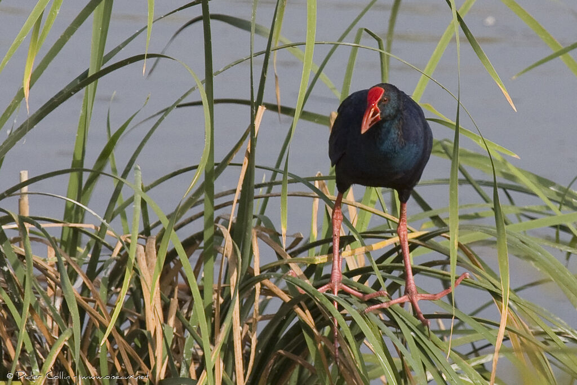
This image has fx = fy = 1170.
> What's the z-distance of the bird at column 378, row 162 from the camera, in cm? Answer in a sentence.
Measured from the camera, the bird at column 378, row 162 is 159.7 centimetres away.
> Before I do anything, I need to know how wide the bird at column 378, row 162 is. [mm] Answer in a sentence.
A gripper closing on the bird at column 378, row 162 needs an opening of about 118 millimetres.
